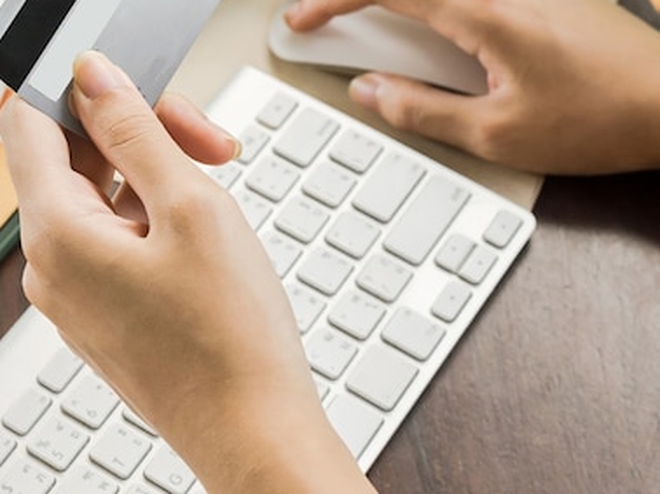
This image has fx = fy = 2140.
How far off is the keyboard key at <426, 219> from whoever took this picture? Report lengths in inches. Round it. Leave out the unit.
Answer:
34
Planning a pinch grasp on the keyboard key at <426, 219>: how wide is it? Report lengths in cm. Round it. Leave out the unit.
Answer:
2
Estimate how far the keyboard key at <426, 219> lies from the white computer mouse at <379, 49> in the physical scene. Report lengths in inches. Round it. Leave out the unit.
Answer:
4
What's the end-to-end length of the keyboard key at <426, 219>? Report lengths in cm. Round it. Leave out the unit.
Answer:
4
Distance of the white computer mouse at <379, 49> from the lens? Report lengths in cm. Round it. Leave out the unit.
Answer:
92
